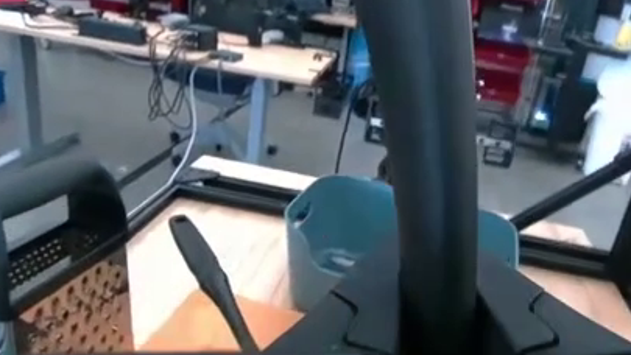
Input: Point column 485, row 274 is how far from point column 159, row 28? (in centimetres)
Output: ~260.7 centimetres
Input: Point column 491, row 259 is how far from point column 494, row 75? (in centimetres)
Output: ~411.4 centimetres
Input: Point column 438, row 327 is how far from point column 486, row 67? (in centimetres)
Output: ~412.2 centimetres
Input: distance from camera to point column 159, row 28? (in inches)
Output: ~97.2 inches
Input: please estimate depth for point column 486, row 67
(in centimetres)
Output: ~386.3 centimetres
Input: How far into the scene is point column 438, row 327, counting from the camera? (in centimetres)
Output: ~7.3 centimetres
